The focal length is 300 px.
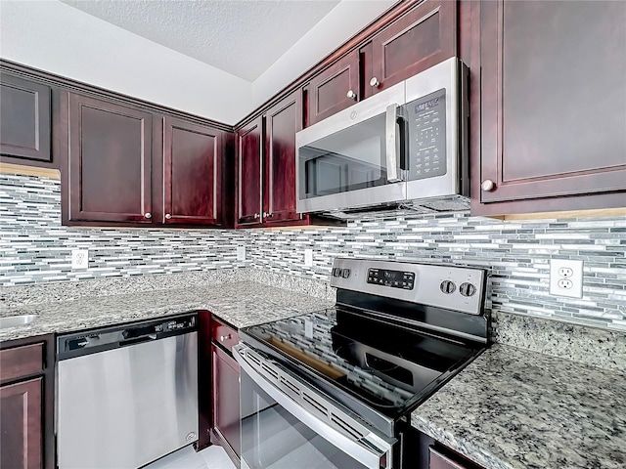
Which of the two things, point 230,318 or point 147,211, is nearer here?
point 230,318

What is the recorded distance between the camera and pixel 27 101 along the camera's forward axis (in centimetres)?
144

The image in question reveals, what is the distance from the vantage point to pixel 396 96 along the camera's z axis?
1003 mm

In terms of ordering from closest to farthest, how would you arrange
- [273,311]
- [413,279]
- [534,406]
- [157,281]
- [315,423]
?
[534,406], [315,423], [413,279], [273,311], [157,281]

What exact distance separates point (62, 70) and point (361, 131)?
193 cm

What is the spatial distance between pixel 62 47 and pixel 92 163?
82cm

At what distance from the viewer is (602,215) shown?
2.79ft

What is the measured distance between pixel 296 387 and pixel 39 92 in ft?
6.07

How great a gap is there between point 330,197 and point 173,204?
1.17m

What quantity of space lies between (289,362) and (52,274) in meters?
1.63

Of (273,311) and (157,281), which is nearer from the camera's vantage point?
(273,311)

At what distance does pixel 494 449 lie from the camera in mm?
539

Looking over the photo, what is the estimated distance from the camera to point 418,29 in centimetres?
100

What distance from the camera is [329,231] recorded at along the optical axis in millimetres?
1794

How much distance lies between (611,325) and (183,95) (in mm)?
2679

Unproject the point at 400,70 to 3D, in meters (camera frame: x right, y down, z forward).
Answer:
(0.31, -0.58, 1.05)

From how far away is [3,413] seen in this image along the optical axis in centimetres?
120

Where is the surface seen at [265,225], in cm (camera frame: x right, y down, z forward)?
(-29, -6, 183)

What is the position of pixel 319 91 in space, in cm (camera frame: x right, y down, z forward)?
(3, -67, 138)

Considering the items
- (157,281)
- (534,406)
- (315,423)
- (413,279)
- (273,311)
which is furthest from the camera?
(157,281)

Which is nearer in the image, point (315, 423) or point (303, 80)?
point (315, 423)

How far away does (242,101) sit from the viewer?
2568 mm

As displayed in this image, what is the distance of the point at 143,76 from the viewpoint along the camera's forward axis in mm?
2078
